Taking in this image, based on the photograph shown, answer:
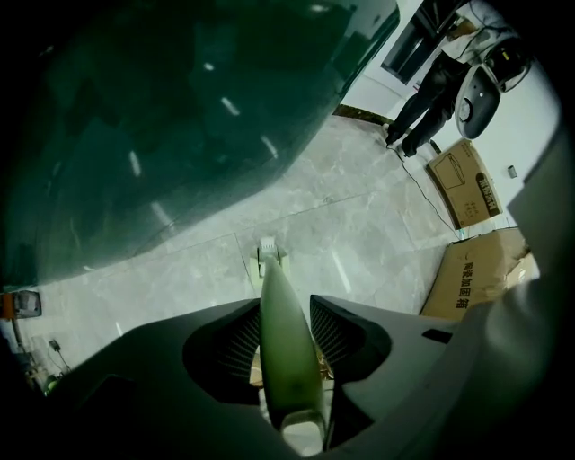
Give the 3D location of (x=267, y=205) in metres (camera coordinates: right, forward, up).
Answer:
(-0.071, 0.454, 0.094)

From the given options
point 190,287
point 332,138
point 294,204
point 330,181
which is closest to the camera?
point 190,287

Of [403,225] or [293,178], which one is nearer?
[293,178]

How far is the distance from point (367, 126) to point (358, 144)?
1.201 ft

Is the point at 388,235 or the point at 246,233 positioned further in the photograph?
the point at 388,235

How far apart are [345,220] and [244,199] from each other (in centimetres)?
38.2

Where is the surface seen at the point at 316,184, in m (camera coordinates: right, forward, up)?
(0.115, 0.521, 0.193)

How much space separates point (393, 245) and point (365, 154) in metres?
0.531

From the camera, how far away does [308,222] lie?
469mm

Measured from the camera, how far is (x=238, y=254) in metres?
0.398

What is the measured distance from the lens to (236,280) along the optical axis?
378 mm

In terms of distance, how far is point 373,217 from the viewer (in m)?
0.547

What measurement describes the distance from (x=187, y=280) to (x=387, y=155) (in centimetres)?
126.9

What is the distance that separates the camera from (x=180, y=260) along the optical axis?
1.160 ft

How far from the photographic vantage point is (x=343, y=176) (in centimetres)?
56.8

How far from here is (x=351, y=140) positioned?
2.218 ft

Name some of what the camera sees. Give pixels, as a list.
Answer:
- bathtub (179, 118)
- pale green handle (288, 359)
- flat box (463, 179)

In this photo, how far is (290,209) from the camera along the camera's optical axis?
46.8 cm
